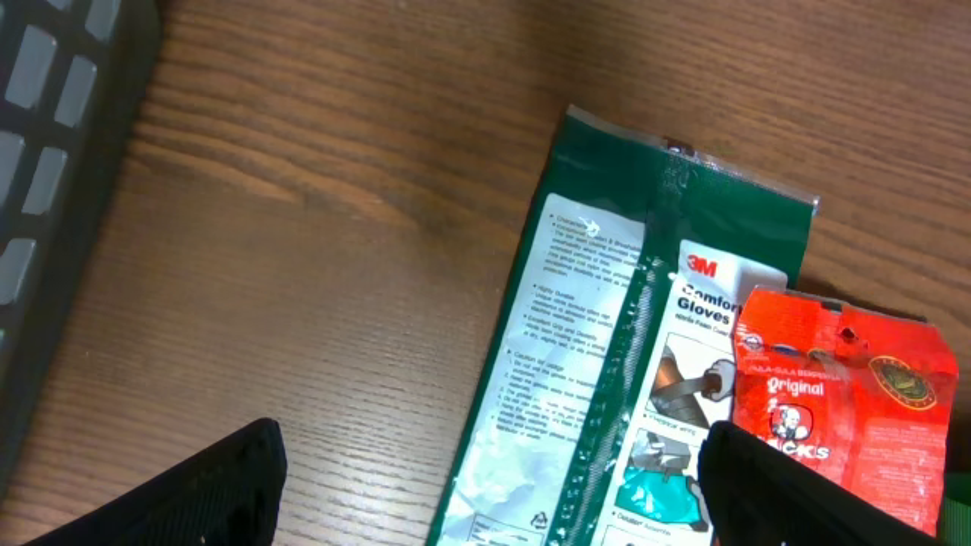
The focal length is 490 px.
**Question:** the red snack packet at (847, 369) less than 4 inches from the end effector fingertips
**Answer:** no

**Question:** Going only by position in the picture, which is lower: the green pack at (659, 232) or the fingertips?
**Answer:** The fingertips are lower in the picture.

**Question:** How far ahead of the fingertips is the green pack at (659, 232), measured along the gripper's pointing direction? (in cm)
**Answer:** Only counting the approach direction, the green pack at (659, 232) is forward of the fingertip plane by 15.8 centimetres.

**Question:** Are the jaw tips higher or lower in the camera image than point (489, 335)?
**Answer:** The jaw tips are lower in the camera image.

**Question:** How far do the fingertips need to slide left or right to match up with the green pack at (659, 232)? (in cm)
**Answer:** The off-center distance of the green pack at (659, 232) from the gripper centerline is 8.7 centimetres to the right.

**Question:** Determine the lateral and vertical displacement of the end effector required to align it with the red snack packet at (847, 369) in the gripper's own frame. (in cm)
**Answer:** Aligning the claw with the red snack packet at (847, 369) in the gripper's own frame takes 16.9 centimetres to the right and 6.8 centimetres down.

